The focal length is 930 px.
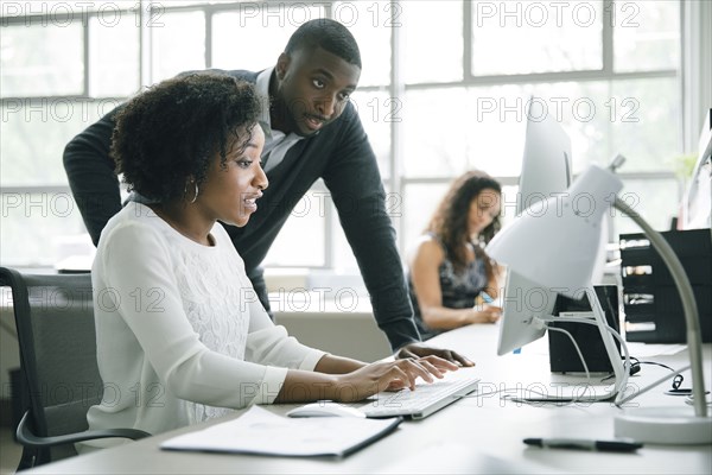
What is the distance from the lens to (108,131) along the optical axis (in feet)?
6.73

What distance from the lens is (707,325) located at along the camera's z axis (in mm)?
2309

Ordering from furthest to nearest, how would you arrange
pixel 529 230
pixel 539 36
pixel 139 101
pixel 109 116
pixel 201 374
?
pixel 539 36 > pixel 109 116 > pixel 139 101 > pixel 201 374 > pixel 529 230

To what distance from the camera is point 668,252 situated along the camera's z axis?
3.40 feet

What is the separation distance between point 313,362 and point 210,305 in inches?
10.3

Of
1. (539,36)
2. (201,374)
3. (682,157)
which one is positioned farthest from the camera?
(539,36)

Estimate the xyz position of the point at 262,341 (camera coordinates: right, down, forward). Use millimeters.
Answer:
(-176, 197, 1766)

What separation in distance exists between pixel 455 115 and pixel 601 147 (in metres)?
0.92

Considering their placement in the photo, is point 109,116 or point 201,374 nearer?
point 201,374

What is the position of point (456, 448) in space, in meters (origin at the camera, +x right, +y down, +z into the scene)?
(0.11, 0.23, 1.03)

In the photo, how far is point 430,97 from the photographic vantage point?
5.90m

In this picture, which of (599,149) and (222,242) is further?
(599,149)

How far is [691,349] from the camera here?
1.04 metres

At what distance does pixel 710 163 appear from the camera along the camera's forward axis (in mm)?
2480

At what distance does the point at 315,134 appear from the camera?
7.52ft

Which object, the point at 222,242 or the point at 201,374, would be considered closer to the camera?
the point at 201,374

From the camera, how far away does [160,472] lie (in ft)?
2.99

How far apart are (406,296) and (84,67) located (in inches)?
185

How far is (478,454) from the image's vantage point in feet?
3.30

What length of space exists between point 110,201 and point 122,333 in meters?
0.53

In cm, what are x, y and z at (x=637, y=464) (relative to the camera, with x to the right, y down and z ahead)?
(28, 23, 94)

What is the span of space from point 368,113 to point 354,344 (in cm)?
194

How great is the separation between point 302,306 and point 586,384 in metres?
3.17
